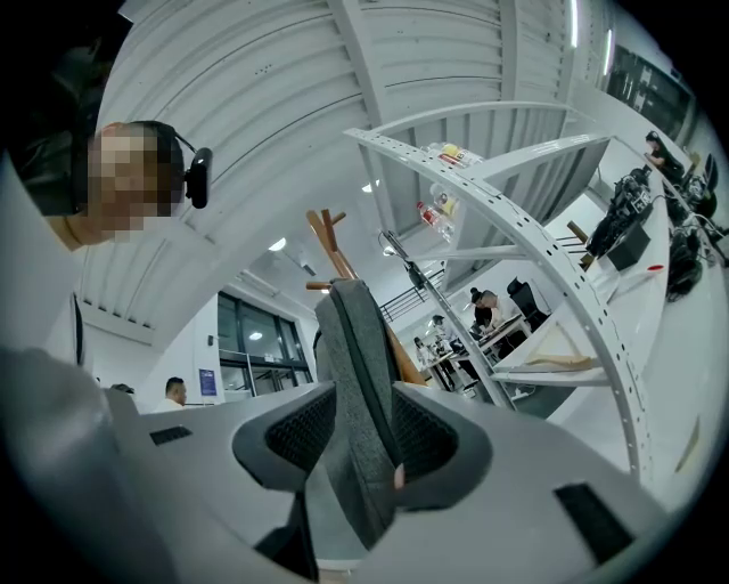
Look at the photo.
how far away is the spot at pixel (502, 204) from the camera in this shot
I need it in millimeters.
207 mm

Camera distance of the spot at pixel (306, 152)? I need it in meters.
1.125 m

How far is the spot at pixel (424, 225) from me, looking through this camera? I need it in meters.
0.915 m

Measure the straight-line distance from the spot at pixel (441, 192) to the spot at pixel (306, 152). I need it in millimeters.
1291 mm

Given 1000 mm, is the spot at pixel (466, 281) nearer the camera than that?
yes

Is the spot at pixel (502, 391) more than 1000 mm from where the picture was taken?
no

